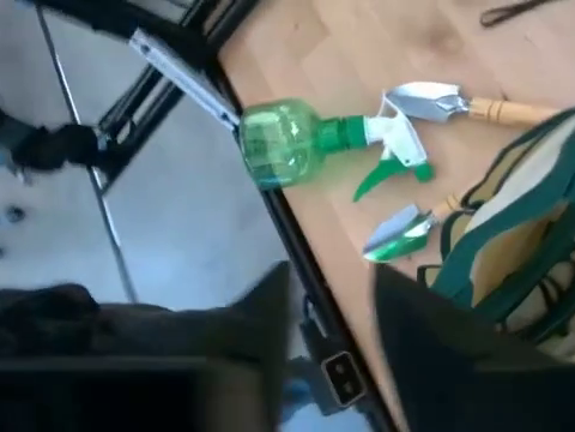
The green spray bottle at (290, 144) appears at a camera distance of fourteen inches.
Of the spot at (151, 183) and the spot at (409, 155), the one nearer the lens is the spot at (409, 155).
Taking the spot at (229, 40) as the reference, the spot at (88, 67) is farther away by seventy-eight inches.
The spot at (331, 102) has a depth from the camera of sixteen inches.
